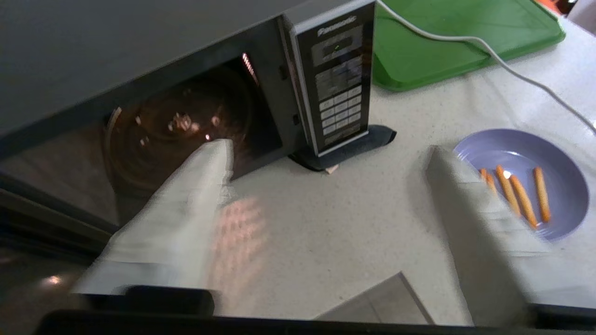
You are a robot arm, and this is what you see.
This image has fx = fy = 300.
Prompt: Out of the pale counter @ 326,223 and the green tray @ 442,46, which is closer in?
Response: The pale counter.

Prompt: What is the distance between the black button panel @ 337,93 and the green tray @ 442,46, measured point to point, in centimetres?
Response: 36.5 centimetres.

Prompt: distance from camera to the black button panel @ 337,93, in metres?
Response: 0.404 metres.

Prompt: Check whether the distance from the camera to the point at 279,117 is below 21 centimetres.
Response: No.

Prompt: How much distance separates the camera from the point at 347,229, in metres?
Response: 0.485 metres.

